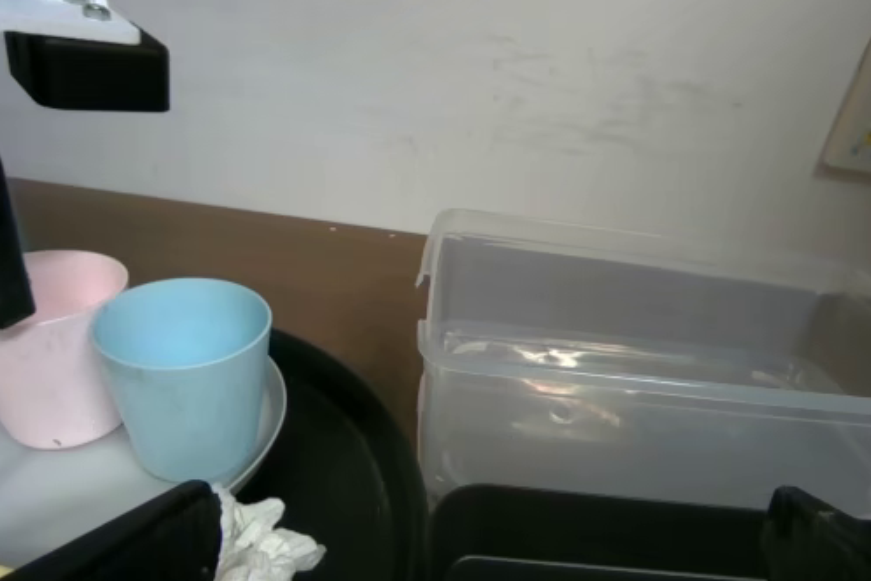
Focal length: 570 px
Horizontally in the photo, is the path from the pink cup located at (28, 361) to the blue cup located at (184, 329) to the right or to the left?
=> Right.
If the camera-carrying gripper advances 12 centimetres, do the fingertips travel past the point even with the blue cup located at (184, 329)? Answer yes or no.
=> No.
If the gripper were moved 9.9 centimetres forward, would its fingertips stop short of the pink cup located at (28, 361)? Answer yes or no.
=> Yes.
